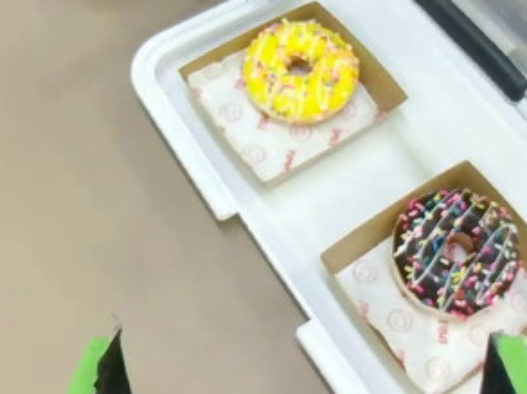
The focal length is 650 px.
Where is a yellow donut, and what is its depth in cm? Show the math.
Location: (301, 71)
Edges: (243, 71), (358, 71)
Span in pixels = 358 - 243 = 115 px
Real span ~ 9.4 cm
Depth = focal length * real span / span in pixels = 650 * 9.4 / 115 = 53.1 cm
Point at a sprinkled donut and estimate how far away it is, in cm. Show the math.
Location: (454, 238)
Edges: (455, 189), (455, 317)
Span in pixels = 317 - 189 = 128 px
Real span ~ 9.2 cm
Depth = focal length * real span / span in pixels = 650 * 9.2 / 128 = 46.7 cm
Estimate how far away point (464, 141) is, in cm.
53.2
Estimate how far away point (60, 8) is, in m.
0.599
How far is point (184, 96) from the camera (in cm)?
53.0
